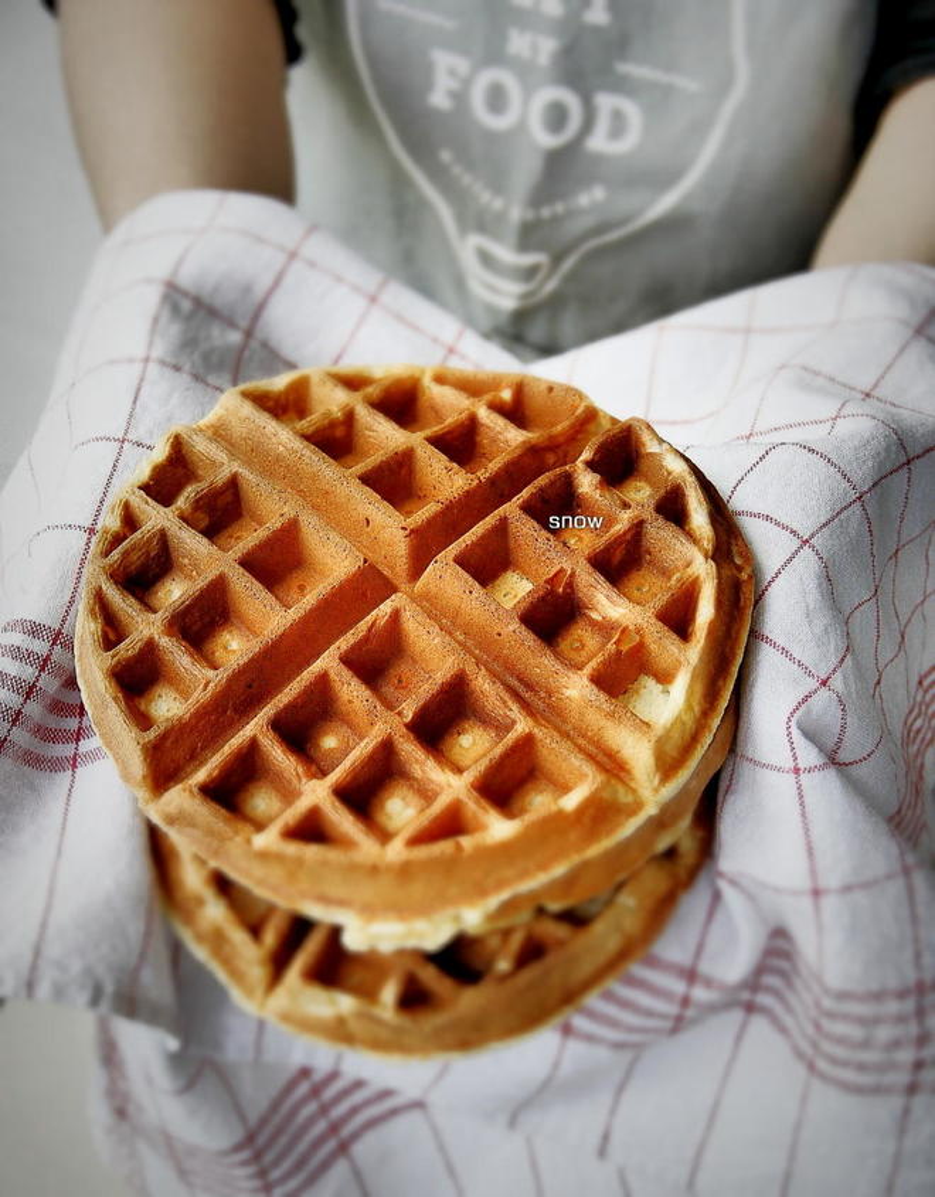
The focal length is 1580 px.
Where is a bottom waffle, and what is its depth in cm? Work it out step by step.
Pixel: (408, 978)
Edges: (204, 961), (646, 948)
Size in the image = sqrt((646 - 204)^2 + (961 - 948)^2) = 442 px
Actual size ≈ 11.9 cm
Distance = focal length * actual size / size in the image = 1580 * 11.9 / 442 = 42.5 cm
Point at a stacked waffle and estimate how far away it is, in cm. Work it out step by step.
Pixel: (417, 696)
Edges: (388, 373), (451, 1047)
Size in the image = sqrt((451 - 388)^2 + (1047 - 373)^2) = 677 px
Actual size ≈ 18.8 cm
Distance = focal length * actual size / size in the image = 1580 * 18.8 / 677 = 43.9 cm
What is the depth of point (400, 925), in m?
0.396
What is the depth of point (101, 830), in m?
0.432
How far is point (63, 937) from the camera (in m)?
0.413
